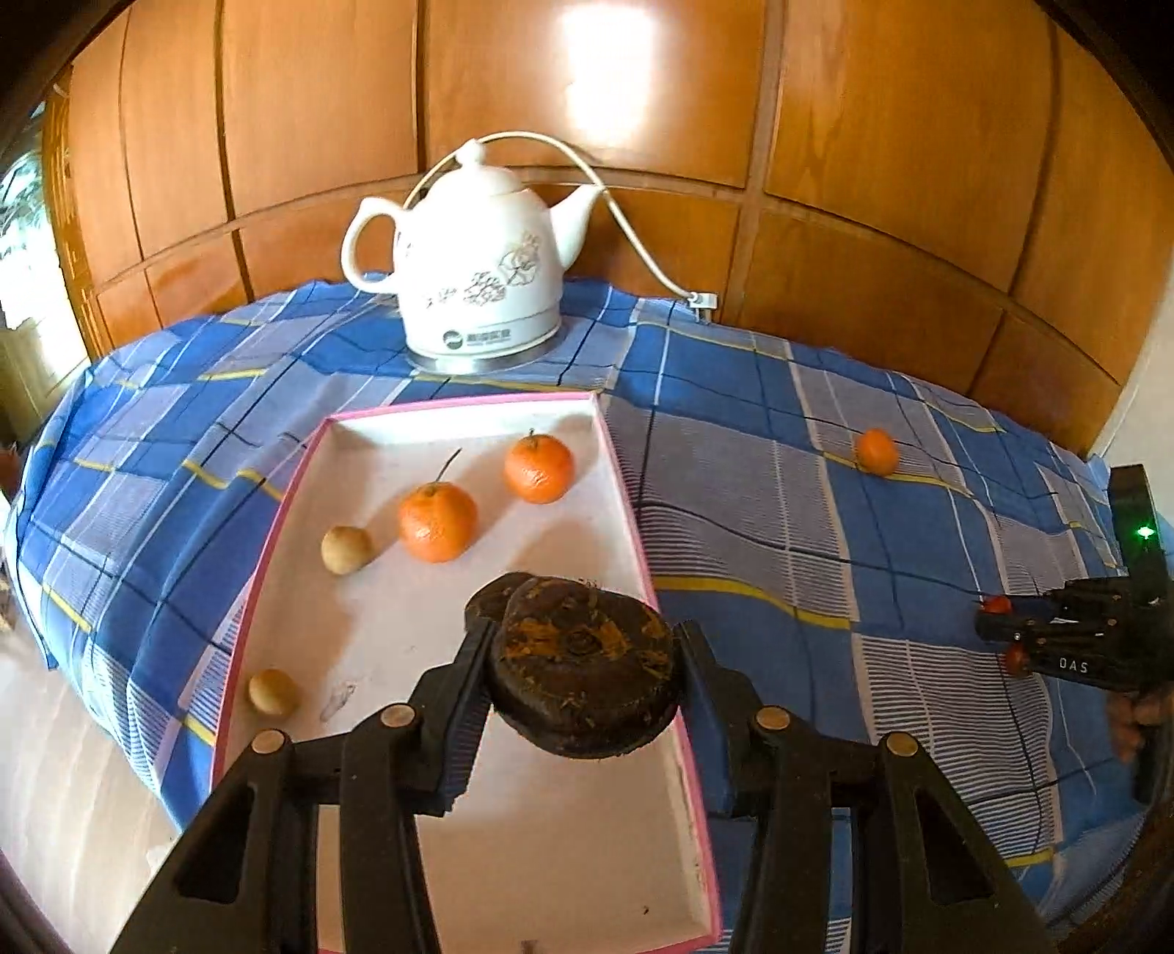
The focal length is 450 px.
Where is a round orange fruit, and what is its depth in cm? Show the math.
Pixel: (540, 465)
Edges: (514, 444), (564, 493)
Size in the image = sqrt((564 - 514)^2 + (493 - 444)^2) = 70 px
Physical size ≈ 3.8 cm
Distance from the camera = focal length * physical size / size in the image = 450 * 3.8 / 70 = 24.4 cm
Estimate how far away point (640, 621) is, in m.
0.107
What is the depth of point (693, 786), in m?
0.132
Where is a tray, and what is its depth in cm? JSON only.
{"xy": [556, 853], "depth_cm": 13.4}
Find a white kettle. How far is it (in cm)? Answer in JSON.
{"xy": [483, 256], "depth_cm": 29.6}
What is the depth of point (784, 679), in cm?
18.4
